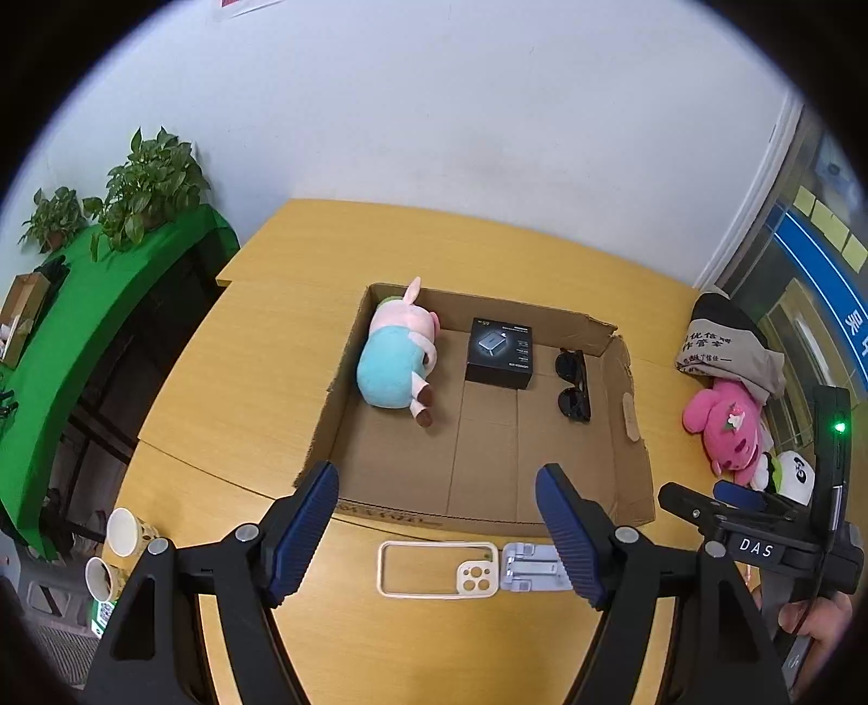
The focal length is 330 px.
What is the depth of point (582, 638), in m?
0.317
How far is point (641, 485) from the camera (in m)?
0.386
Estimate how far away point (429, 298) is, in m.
0.532
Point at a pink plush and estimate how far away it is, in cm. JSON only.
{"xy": [721, 407], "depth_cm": 45.9}
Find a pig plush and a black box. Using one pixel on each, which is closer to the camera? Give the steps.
Pig plush: at (399, 356), depth ~ 42.2 cm
Black box: at (498, 348), depth ~ 50.2 cm
Depths: 42.2 < 50.2
Closer to the camera: pig plush
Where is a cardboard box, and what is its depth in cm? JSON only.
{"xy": [465, 473], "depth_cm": 44.8}
